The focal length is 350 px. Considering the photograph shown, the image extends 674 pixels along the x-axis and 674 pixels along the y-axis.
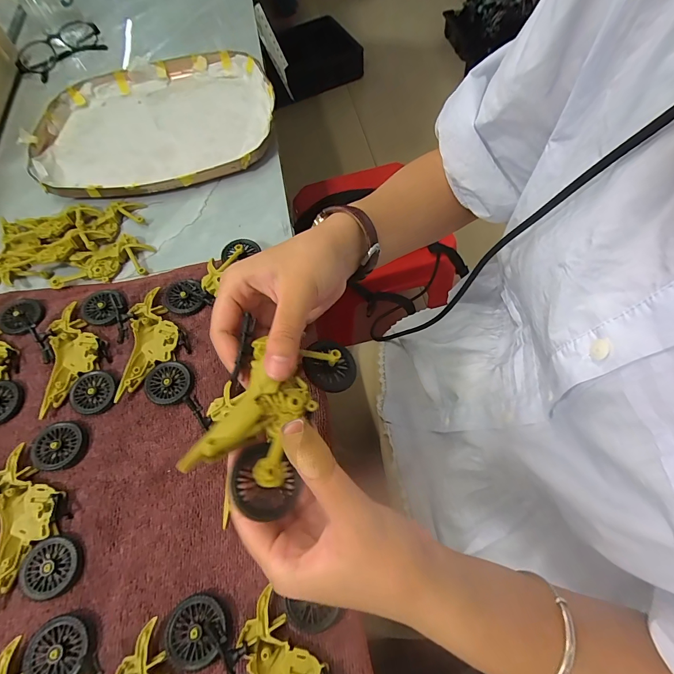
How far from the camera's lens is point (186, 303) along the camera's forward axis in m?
0.33

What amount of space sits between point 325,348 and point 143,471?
0.17 metres

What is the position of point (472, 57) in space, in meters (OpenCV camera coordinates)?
(0.673, -1.388, 1.752)

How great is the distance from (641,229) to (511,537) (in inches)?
11.21

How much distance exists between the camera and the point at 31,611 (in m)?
0.23

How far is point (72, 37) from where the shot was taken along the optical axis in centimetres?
53.3

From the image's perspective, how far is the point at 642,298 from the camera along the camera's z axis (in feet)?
0.58

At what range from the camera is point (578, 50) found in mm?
201

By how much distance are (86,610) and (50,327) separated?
0.746ft

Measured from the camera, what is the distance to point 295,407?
20.0 cm

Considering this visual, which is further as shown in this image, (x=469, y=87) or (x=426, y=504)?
(x=426, y=504)

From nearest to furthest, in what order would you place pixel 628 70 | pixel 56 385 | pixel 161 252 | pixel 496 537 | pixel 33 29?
pixel 628 70
pixel 56 385
pixel 496 537
pixel 161 252
pixel 33 29

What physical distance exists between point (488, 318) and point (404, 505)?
22.9 cm

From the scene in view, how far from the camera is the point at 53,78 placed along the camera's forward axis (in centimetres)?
51.1

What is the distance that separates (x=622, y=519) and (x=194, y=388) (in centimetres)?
29.5

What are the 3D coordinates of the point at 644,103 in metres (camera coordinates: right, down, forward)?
(0.151, -0.115, 0.173)

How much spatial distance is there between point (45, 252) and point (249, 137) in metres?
0.26

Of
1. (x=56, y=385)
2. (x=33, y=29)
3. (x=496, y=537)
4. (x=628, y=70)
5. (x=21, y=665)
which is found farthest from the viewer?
(x=33, y=29)

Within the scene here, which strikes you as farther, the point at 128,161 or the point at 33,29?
the point at 33,29

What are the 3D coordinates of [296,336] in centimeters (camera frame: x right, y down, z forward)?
(-2.4, 0.0, 20.5)

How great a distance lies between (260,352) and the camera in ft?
0.71

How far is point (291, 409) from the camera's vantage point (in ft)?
0.65
